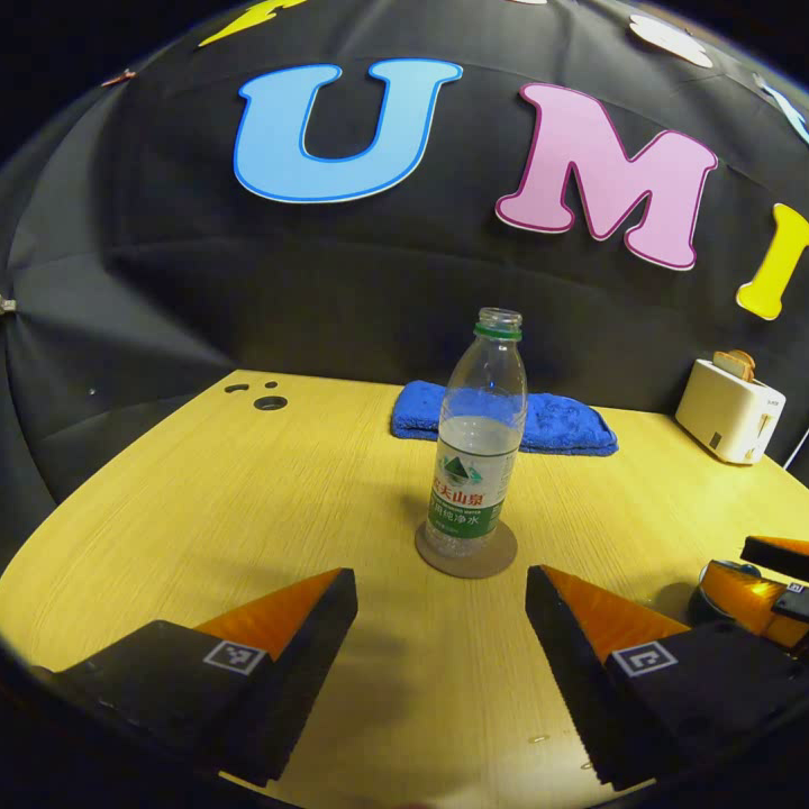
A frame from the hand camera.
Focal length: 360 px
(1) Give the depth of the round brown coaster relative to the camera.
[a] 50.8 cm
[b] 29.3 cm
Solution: [b] 29.3 cm
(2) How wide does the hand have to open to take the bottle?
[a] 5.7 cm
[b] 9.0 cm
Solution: [a] 5.7 cm
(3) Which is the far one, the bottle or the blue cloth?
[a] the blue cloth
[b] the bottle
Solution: [a] the blue cloth
